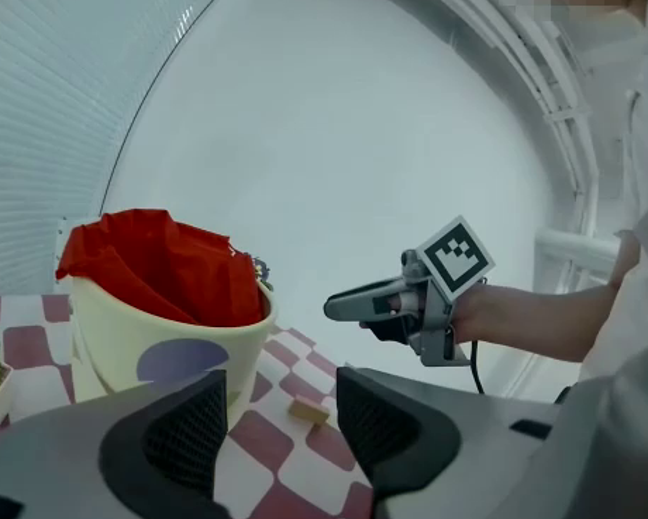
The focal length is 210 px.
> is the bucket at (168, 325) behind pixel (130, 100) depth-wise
No.
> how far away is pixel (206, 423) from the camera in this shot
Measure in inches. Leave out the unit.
2.4
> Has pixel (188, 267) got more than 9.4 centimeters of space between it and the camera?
Yes.
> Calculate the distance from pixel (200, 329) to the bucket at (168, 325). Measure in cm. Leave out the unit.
1.7
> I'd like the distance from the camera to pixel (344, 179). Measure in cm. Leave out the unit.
82.4
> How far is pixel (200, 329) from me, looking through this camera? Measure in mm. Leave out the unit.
97
